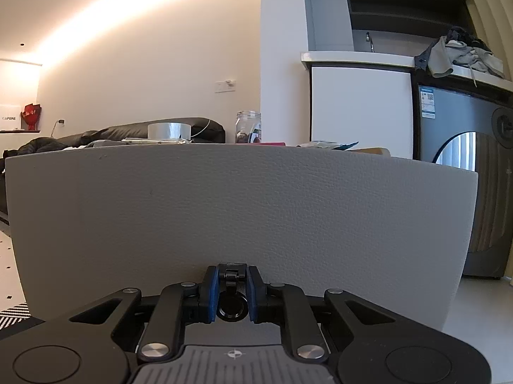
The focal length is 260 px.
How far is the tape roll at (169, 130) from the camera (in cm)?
53.2
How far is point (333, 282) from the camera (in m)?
0.16
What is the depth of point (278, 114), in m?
1.25
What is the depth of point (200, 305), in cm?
9.0
